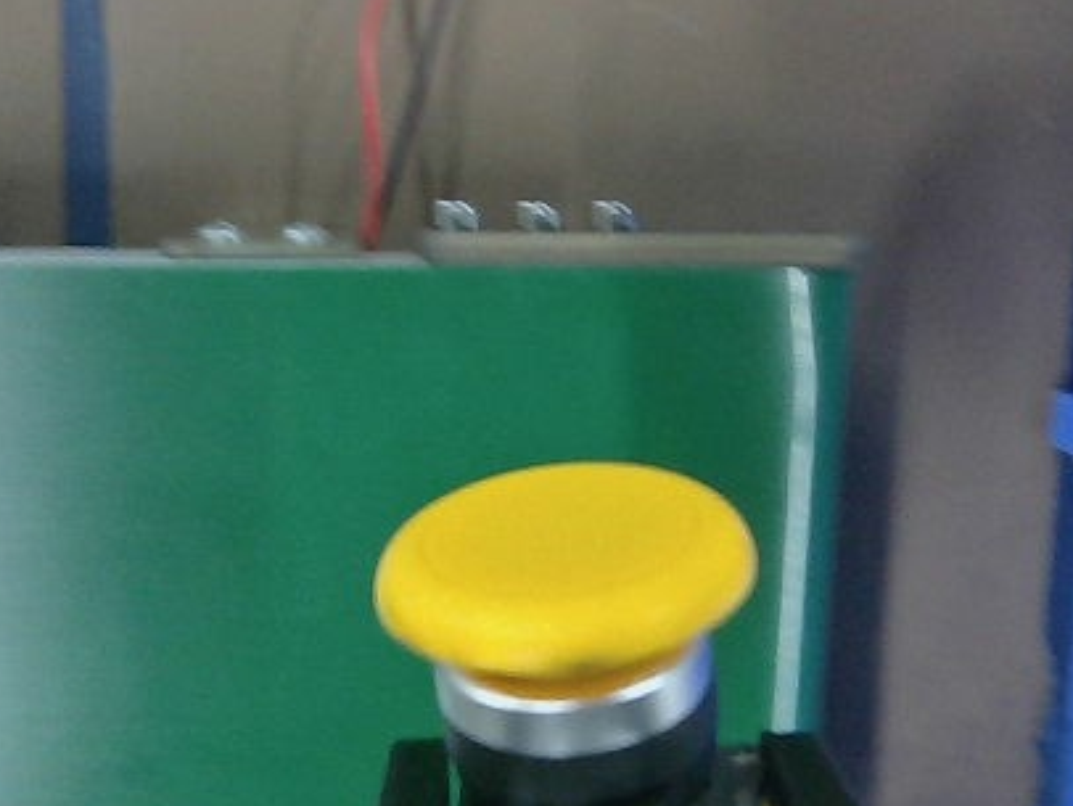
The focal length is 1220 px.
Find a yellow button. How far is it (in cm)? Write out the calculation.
Position in the image: (564, 580)
Endpoints: (379, 578), (751, 578)
Apparent size = 751 - 379 = 372 px
Physical size ≈ 4.1 cm
Depth = focal length × physical size / apparent size = 1220 × 4.1 / 372 = 13.4 cm
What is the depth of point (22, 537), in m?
0.22
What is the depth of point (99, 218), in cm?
27.6
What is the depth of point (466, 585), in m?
0.13
